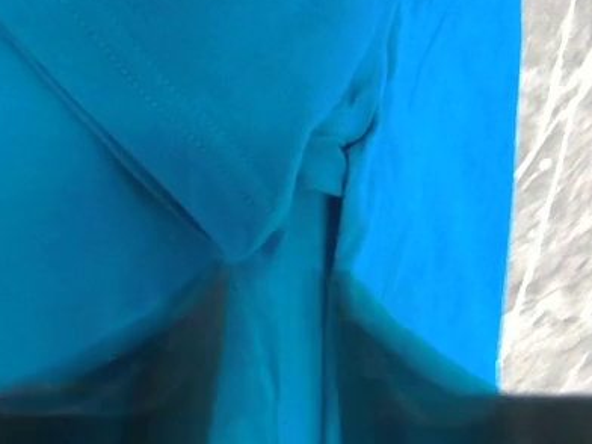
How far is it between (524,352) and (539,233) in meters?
0.065

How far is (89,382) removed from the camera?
0.254ft

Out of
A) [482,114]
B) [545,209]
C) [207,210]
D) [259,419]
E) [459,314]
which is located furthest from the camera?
[545,209]

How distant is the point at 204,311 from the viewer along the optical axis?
0.113 metres

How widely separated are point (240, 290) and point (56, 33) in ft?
0.293

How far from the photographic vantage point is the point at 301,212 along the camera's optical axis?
0.623ft

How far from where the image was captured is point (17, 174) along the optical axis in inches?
5.58

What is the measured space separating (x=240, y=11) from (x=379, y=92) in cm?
5.7

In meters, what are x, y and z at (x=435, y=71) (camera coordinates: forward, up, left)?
(0.212, 0.054, -0.051)

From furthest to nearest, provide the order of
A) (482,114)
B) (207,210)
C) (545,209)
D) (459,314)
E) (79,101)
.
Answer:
1. (545,209)
2. (459,314)
3. (482,114)
4. (207,210)
5. (79,101)

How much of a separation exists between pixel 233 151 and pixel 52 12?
2.31 inches

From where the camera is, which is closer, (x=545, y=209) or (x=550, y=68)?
(x=550, y=68)

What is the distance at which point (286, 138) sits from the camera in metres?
0.177

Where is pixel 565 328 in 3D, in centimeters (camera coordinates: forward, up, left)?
(32.4, -5.9, -14.8)

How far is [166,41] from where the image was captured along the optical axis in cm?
15.2

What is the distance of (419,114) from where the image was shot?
21.2 cm

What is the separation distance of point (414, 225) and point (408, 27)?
2.85 inches

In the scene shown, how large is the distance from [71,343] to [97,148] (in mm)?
53

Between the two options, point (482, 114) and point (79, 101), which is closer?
point (79, 101)

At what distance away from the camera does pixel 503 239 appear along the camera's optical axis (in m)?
0.261

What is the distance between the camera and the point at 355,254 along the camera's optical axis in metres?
0.208

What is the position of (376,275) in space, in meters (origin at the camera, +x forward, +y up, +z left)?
(0.220, -0.020, -0.030)

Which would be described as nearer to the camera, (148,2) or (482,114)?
(148,2)
